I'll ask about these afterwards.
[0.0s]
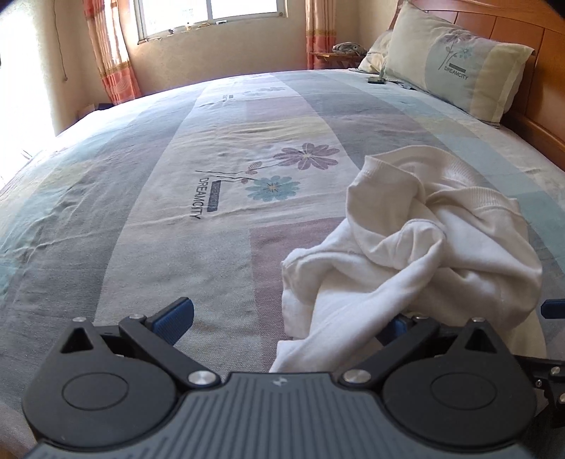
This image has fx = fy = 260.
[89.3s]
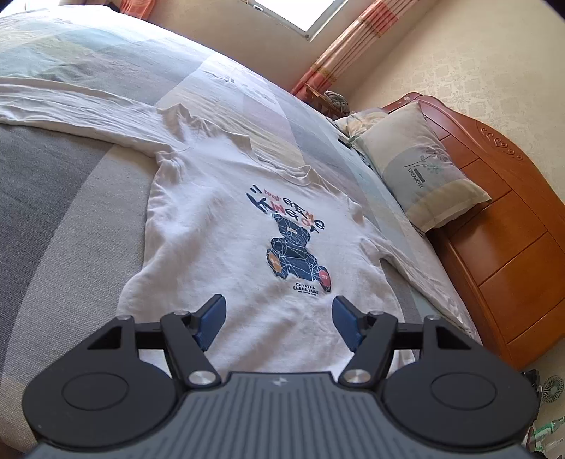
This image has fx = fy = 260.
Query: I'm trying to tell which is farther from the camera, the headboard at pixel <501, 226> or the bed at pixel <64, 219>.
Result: the headboard
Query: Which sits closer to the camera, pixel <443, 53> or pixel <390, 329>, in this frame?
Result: pixel <390, 329>
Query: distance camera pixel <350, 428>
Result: 4.3 cm
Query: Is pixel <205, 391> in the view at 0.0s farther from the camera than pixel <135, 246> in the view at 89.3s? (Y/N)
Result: N
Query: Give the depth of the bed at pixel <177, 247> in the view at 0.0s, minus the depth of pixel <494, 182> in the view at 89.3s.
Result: -58.6 cm
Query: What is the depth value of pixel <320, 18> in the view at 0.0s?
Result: 166.5 cm
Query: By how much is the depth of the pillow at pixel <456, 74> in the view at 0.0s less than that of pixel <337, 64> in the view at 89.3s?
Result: 139.5 cm
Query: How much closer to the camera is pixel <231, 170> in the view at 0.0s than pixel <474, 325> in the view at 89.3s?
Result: 31.3 cm
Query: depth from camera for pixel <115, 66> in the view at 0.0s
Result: 162.2 cm
